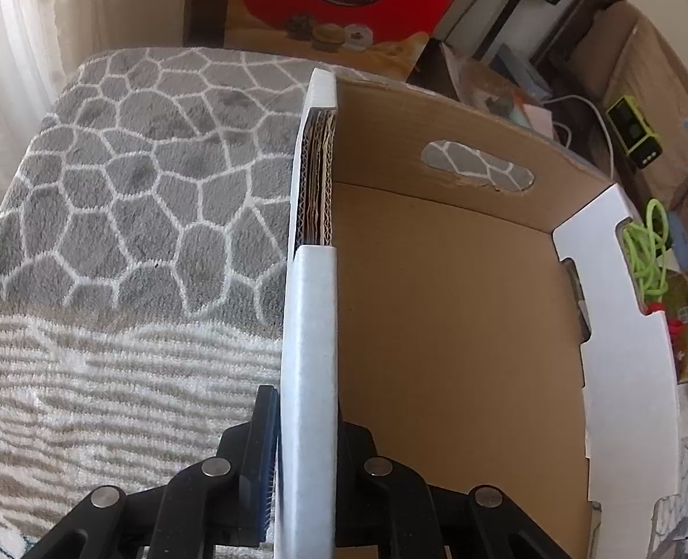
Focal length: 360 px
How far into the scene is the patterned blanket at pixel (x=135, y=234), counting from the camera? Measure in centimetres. 13.4 cm
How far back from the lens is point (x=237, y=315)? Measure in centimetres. 13.5 cm
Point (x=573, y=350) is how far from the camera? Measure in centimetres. 17.4 cm
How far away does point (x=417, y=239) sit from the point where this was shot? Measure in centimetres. 17.3 cm
